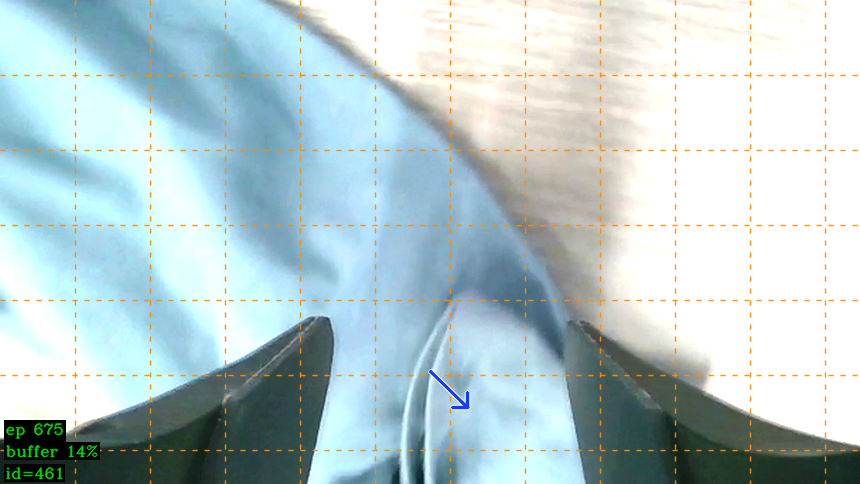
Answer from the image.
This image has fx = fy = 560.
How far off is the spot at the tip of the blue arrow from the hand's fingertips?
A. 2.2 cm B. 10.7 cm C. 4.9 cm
C
